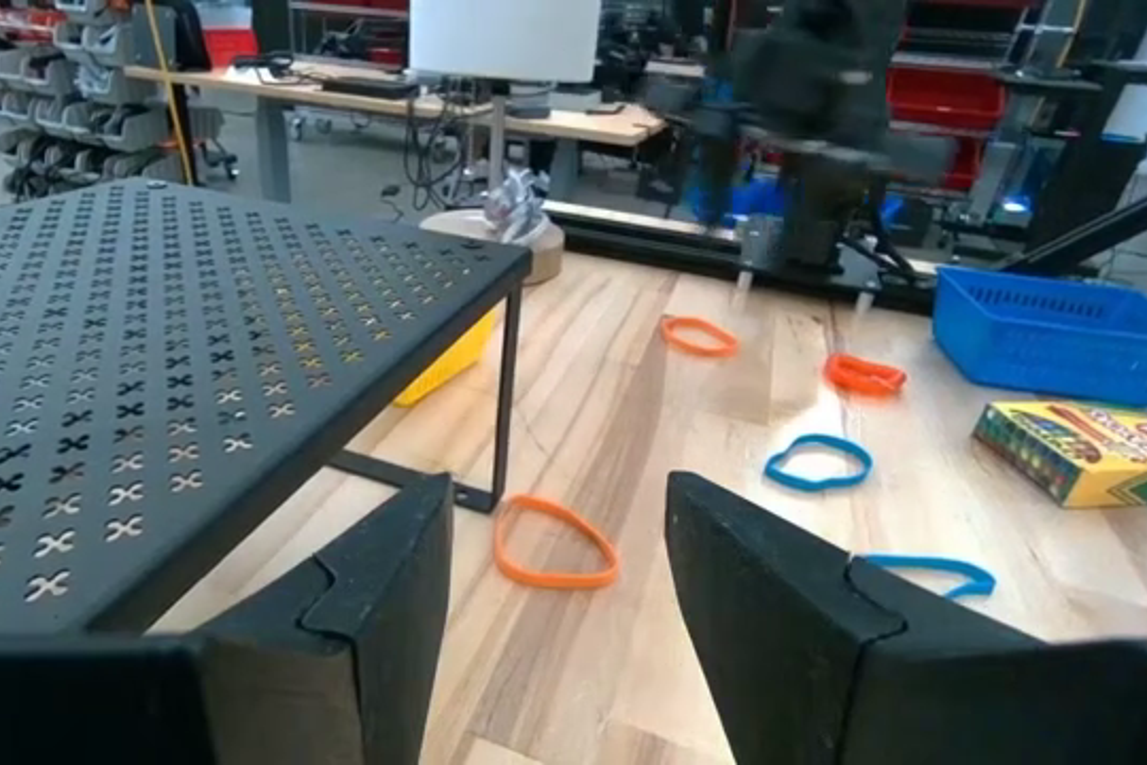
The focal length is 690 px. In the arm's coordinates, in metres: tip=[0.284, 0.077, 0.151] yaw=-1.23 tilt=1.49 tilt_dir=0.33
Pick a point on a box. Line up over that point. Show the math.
Box: pixel (1092, 449)
Where the gripper would land: (552, 621)
Offset right in the image: about 0.329 m
Offset up in the image: about 0.244 m
Image right, in the arm's axes = (cos(yaw), sin(yaw)) = (cos(-1.23), sin(-1.23)) = (0.334, -0.942)
Image up, in the arm's axes = (-sin(yaw), cos(yaw)) = (0.942, 0.334)
Move = offset right * image right + offset up * image up = 0.329 * (0.334, -0.942) + 0.244 * (0.942, 0.334) = (0.340, -0.228) m
Goal = tip + move = (0.284, 0.077) + (0.340, -0.228) = (0.624, -0.151) m
Length of the move = sqrt(0.340^2 + (-0.228)^2) = 0.409 m
Lined up already (within 0.02 m)? 0.409 >= 0.02, so no
